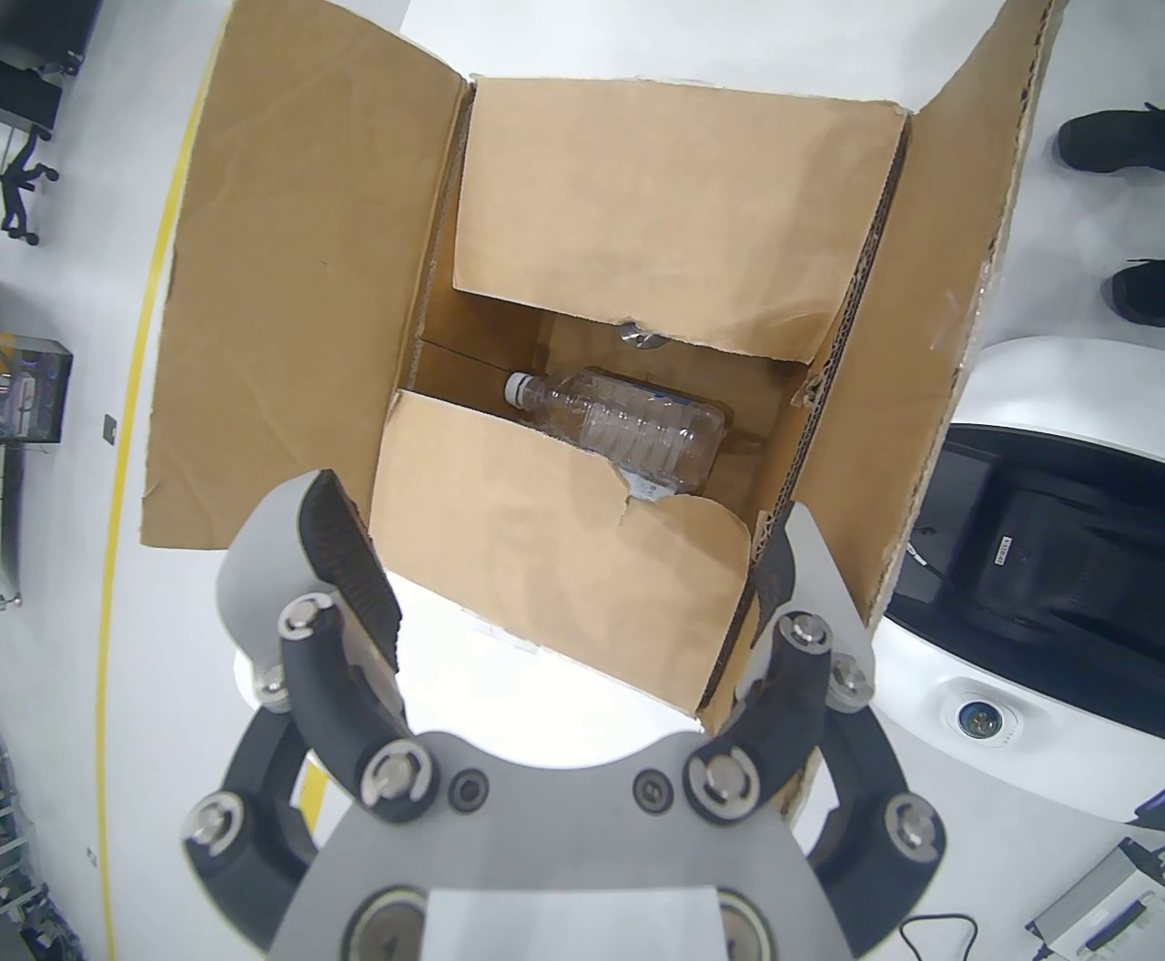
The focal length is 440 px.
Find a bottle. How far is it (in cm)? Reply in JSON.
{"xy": [661, 439], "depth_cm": 35.0}
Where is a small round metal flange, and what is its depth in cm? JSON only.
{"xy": [212, 825], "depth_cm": 6.2}
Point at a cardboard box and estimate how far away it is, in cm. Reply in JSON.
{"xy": [394, 235], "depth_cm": 26.8}
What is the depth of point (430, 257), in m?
0.286
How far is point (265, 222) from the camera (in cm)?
22.5
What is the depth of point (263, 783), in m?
0.070
